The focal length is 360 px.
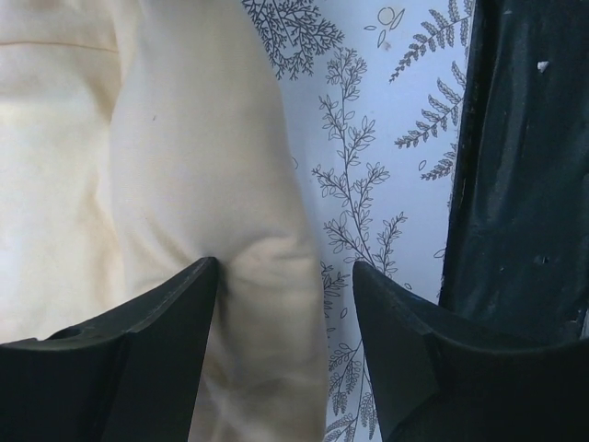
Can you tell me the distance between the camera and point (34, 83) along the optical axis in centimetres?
15.7

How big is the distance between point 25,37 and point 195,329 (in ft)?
0.475

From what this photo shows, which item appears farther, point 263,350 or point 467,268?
point 467,268

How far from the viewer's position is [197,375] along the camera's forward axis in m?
0.121

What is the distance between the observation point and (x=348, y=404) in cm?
18.4

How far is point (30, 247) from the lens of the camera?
0.169m

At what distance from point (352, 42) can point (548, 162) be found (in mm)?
106

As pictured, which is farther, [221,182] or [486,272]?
[486,272]

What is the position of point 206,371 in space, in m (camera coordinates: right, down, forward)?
(-0.035, 0.064, 0.156)

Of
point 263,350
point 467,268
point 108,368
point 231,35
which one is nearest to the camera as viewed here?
point 108,368

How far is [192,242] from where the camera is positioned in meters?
0.144

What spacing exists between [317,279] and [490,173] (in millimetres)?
96

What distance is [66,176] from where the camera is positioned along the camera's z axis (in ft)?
0.541

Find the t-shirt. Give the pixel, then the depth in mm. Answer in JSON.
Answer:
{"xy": [184, 138], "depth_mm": 132}

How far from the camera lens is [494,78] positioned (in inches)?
6.38

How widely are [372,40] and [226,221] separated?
103 millimetres

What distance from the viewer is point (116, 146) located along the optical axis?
5.53 inches

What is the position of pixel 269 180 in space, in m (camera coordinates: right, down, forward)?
(-0.007, -0.017, 0.138)
